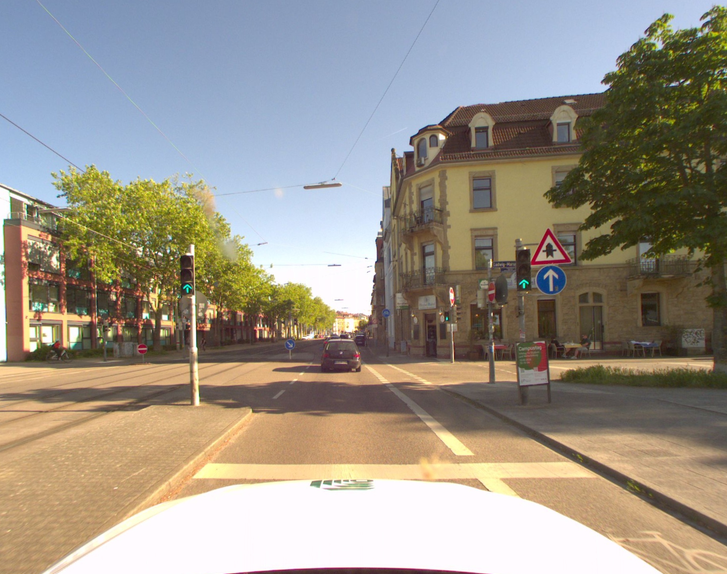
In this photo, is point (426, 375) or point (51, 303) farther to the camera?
point (51, 303)

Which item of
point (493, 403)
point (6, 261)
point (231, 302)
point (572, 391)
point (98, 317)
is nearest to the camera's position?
point (493, 403)

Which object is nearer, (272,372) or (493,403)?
(493,403)

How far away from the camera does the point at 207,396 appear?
9240mm

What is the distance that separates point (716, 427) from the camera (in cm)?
567

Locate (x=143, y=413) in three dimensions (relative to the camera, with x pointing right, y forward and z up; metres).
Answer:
(-4.07, 6.66, -2.30)

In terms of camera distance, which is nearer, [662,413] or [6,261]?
[662,413]

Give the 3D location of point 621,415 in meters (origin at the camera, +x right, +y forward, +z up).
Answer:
(4.28, 6.58, -2.14)

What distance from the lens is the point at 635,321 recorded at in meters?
22.6

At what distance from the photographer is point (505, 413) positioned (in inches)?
276

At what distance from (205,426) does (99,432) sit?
1.49 metres

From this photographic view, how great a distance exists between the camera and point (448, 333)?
905 inches

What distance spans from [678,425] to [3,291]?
38114 mm

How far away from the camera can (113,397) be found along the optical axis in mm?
9283

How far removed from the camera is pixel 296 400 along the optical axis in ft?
28.8

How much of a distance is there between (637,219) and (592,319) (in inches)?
624

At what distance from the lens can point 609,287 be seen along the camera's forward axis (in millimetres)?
22858

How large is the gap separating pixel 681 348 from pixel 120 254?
42108mm

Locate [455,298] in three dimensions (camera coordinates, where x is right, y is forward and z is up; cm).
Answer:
(532, 2322, -77)

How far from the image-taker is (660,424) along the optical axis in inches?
232

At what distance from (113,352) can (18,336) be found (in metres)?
6.46

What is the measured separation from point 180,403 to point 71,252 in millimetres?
27970

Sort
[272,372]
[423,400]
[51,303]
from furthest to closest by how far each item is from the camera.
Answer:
[51,303] > [272,372] > [423,400]
